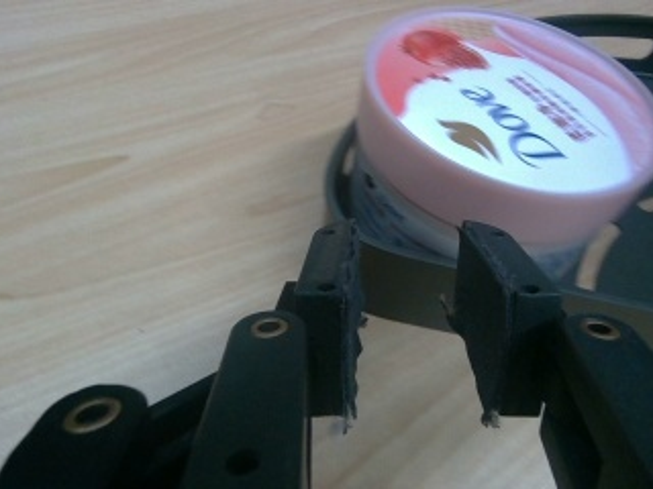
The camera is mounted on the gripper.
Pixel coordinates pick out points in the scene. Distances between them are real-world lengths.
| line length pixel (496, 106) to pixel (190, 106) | 15.9 centimetres |
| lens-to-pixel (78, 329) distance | 15.5 centimetres |
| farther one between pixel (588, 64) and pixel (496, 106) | pixel (588, 64) |
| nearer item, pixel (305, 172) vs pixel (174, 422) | pixel (174, 422) |
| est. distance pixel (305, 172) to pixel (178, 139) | 6.2 centimetres |
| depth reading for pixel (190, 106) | 22.8 centimetres |
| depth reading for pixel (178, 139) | 21.4 centimetres |
